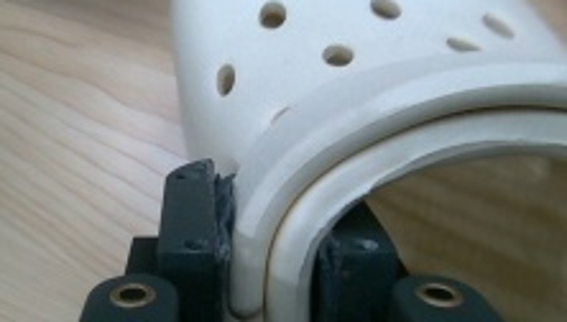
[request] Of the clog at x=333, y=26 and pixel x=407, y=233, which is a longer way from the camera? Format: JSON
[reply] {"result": "pixel x=407, y=233"}
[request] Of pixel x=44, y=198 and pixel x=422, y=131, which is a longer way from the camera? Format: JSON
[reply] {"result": "pixel x=44, y=198"}
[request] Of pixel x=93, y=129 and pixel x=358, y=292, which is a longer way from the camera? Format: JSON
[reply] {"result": "pixel x=93, y=129"}
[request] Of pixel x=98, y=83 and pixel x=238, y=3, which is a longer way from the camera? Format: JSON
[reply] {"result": "pixel x=98, y=83"}
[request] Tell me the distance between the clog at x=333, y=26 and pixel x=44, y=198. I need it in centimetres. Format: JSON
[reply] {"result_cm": 15.2}
